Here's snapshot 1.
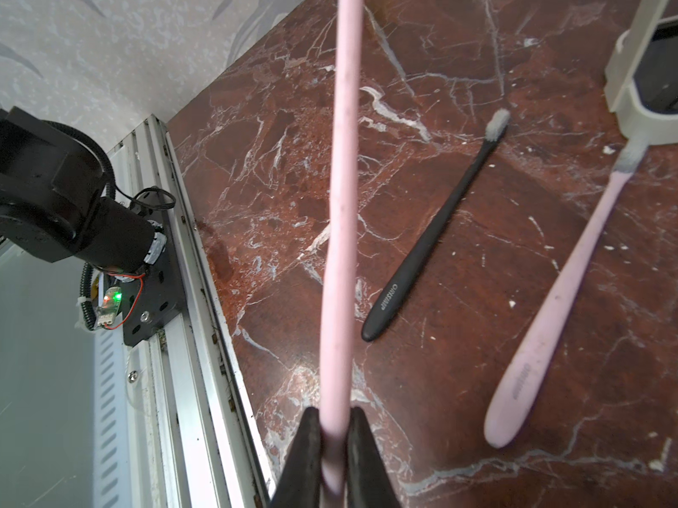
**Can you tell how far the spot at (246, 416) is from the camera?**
about 0.208m

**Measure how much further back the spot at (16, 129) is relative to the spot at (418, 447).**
about 0.038m

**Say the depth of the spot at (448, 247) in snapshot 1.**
about 0.200m

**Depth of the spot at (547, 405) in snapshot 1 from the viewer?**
about 0.147m

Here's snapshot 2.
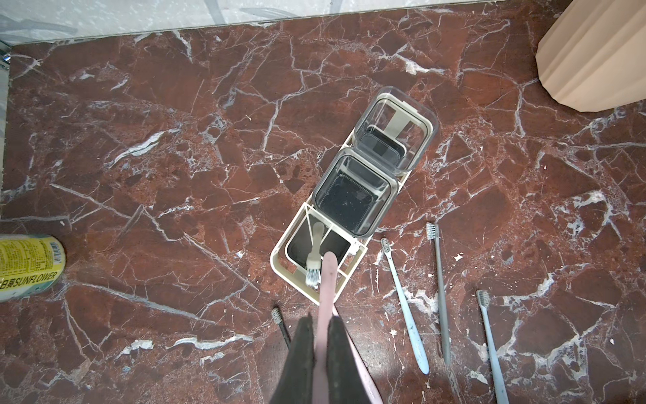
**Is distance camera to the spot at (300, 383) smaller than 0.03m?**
no

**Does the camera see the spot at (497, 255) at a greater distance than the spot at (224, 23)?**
no

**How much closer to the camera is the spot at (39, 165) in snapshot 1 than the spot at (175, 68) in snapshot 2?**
0.175m

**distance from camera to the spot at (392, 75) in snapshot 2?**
about 0.375m

